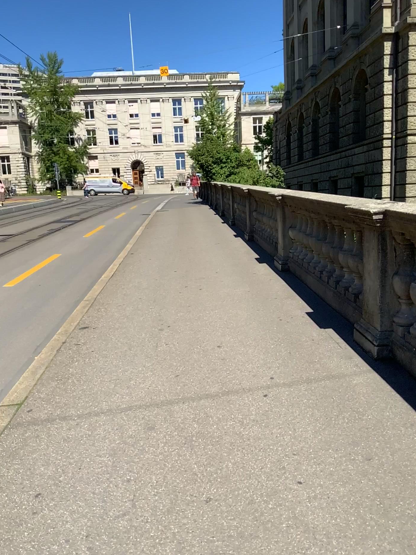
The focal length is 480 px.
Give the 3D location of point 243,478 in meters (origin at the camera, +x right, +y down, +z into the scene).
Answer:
(0.17, 0.92, 2.19)

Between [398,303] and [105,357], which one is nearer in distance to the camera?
[398,303]

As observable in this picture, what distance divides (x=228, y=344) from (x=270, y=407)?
1.09 meters

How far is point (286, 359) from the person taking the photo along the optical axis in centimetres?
348

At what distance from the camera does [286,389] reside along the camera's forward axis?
9.93 ft

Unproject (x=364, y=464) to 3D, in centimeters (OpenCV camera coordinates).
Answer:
(73, 87, 220)

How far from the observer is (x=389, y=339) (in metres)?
3.34

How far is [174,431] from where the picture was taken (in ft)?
8.68

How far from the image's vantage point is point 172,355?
374 centimetres

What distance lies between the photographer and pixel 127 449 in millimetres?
2501

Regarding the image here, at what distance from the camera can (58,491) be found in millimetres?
2198

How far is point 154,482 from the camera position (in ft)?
7.25

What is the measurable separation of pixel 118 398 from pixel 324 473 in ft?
4.77

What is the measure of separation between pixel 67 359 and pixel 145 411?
1.20m

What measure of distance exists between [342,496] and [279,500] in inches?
10.4

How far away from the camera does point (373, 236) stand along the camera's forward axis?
129 inches

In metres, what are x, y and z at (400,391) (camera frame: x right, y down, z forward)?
(1.14, 0.67, 2.82)

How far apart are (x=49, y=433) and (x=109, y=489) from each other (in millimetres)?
701

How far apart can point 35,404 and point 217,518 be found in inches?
64.2
